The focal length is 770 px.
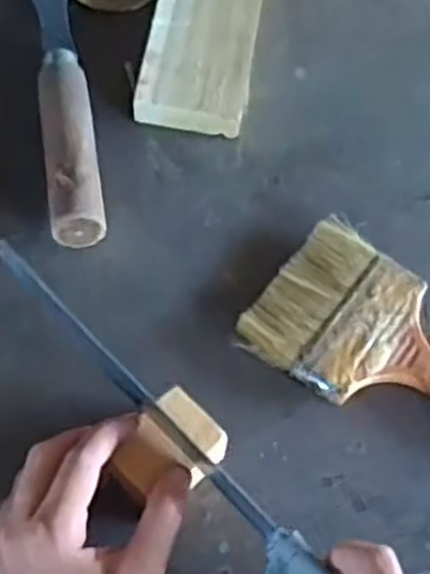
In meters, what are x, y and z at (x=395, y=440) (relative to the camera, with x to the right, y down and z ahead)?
(0.097, 0.083, 0.408)

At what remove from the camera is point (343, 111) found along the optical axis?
0.512m

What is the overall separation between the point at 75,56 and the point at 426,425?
1.005 feet

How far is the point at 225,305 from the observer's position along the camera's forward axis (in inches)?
17.10

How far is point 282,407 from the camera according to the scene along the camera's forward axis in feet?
1.362

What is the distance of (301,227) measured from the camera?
1.513 feet

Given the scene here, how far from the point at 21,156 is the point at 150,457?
0.220 metres

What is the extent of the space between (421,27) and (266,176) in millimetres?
164

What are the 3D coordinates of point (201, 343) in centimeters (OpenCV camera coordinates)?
(-0.8, 3.2, 42.2)

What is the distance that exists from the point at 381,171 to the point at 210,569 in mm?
263

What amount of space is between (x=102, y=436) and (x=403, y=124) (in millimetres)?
291

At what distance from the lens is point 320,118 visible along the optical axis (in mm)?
506

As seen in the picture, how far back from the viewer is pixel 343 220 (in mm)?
456

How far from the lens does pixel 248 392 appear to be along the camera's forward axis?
1.362ft

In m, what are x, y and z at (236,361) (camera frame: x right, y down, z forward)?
(0.012, 0.041, 0.421)

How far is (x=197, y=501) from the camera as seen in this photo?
1.271ft

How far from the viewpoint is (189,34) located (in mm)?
500

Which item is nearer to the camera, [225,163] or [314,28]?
[225,163]

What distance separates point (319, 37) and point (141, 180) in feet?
0.558
